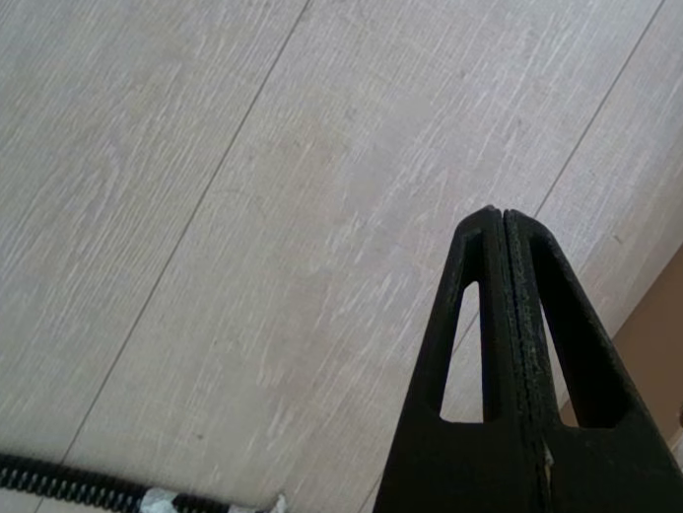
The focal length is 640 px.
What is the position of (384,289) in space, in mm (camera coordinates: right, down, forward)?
(32, 23, 457)

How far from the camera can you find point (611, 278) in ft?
1.472

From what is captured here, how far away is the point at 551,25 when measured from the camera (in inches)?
16.31

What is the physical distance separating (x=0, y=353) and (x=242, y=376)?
16.3 cm

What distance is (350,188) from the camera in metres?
0.444

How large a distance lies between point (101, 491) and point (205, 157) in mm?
249

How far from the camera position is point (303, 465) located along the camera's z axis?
0.488m

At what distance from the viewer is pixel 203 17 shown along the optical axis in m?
0.424

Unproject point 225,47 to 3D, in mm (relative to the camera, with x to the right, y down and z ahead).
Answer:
(-74, -135, 428)

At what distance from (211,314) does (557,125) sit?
277 mm

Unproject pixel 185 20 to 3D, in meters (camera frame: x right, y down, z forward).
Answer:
(-0.098, -0.151, 0.425)

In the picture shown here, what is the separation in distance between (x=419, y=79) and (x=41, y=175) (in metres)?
0.256

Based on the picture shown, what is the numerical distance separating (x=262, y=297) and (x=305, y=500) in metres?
0.163

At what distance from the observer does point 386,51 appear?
1.389 feet

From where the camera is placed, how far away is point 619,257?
0.445 m

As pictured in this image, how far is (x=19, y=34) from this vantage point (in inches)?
16.98

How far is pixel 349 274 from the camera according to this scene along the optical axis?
1.497ft

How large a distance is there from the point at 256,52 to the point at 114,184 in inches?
5.07
